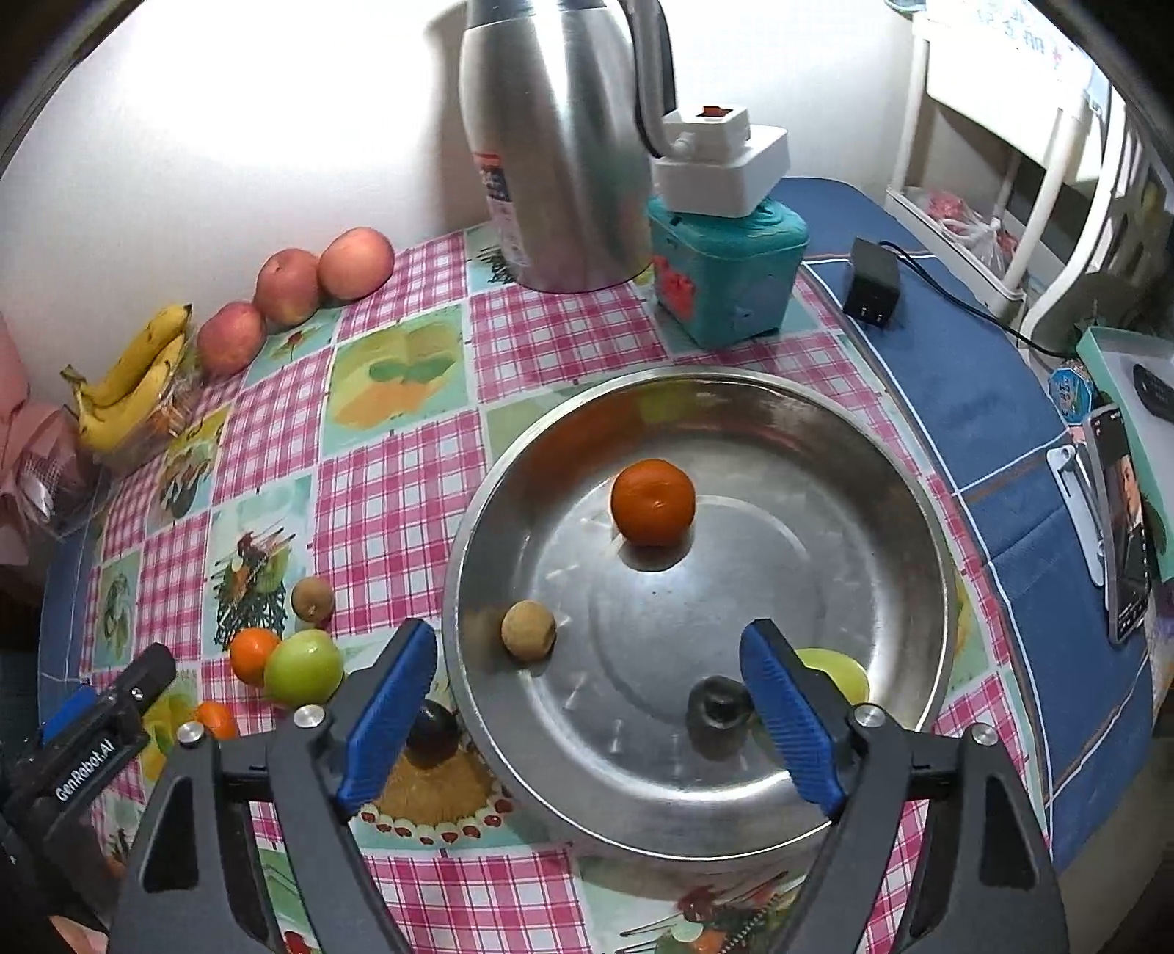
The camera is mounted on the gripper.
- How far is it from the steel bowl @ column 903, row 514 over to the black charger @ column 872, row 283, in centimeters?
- 17 cm
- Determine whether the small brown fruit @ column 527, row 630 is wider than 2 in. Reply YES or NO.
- NO
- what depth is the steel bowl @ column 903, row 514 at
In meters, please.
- 0.18 m
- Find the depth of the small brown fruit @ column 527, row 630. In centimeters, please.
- 19 cm
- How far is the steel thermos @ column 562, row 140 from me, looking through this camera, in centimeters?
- 21 cm
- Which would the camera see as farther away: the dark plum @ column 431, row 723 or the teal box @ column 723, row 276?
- the teal box
